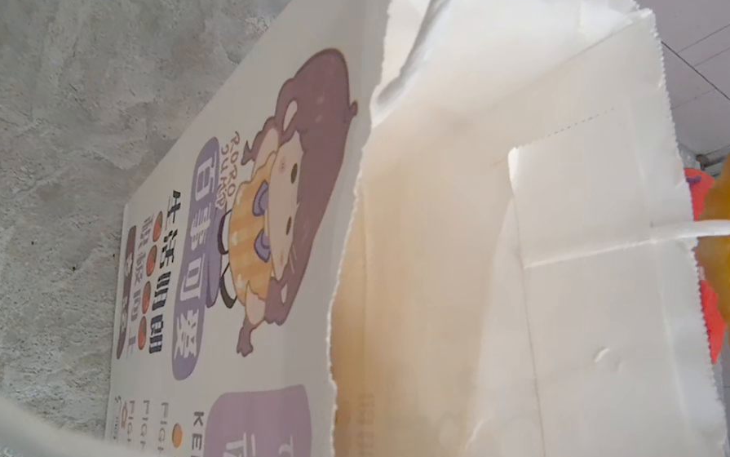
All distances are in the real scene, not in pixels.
Euclidean distance pixel (596, 417) to pixel (678, 14) = 639 mm
camera range to pixel (531, 259) = 242 mm
nearer to lens (pixel (678, 14) / pixel (596, 417)) = Pixel (596, 417)
